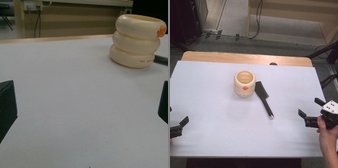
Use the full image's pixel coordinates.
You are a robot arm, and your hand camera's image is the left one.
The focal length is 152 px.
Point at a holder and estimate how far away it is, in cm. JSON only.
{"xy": [137, 41], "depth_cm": 29.3}
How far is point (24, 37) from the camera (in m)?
1.549
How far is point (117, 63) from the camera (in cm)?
34.4
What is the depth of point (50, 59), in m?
0.333
